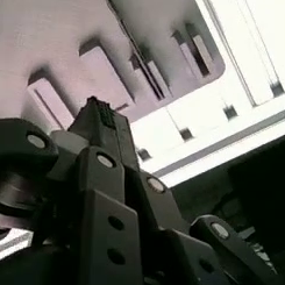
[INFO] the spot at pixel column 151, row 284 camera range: 97 mm
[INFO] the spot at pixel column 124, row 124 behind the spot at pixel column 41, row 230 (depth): 51 mm
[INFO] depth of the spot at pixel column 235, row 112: 398 mm
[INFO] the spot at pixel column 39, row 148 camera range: 113 mm
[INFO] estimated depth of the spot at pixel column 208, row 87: 383 mm
